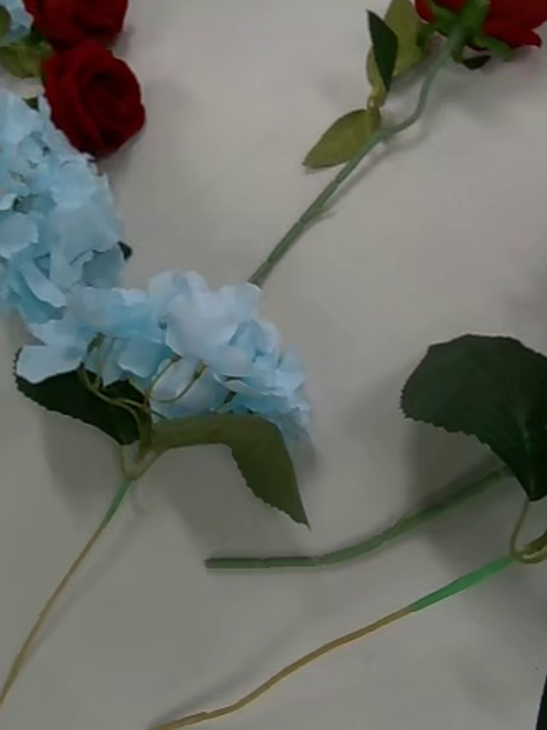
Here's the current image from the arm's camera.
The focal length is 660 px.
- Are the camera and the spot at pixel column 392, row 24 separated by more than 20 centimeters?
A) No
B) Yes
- B
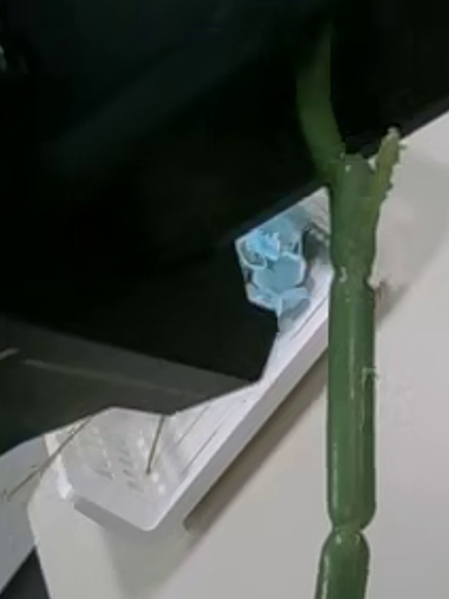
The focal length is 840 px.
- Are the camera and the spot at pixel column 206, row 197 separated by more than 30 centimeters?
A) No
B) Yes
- A
